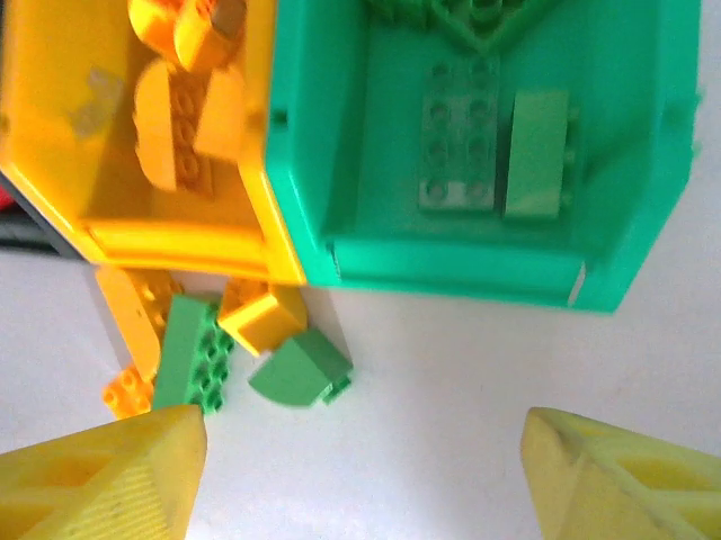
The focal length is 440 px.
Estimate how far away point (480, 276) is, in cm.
16.5
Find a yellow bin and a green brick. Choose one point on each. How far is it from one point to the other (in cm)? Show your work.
Yellow bin: at (76, 59), depth ≈ 19.6 cm
Green brick: at (194, 370), depth ≈ 21.2 cm
Offset across the image ≈ 15.1 cm
Depth offset = 21.2 − 19.6 = 1.6 cm
Distance = √(offset across the image² + depth offset²) = √(15.1² + 1.6²) = 15.2 cm
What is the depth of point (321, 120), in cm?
16.2
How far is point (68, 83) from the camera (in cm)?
19.4
